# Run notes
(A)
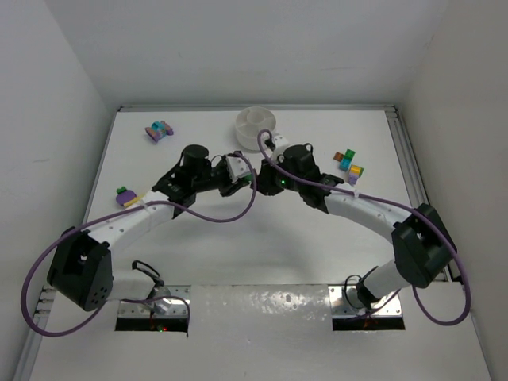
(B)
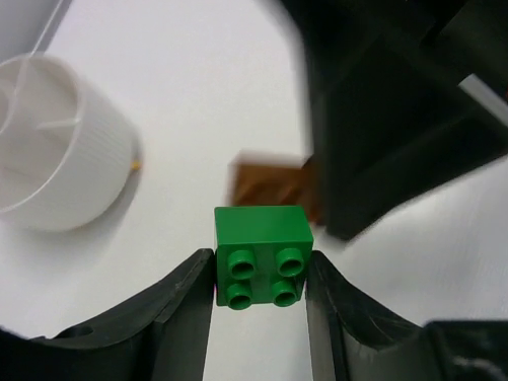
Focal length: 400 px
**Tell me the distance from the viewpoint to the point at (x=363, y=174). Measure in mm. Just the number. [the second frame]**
135

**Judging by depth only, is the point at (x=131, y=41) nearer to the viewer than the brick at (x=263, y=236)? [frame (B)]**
no

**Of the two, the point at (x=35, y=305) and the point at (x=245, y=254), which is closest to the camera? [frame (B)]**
point at (x=245, y=254)

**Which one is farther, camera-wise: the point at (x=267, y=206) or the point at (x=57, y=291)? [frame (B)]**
point at (x=57, y=291)

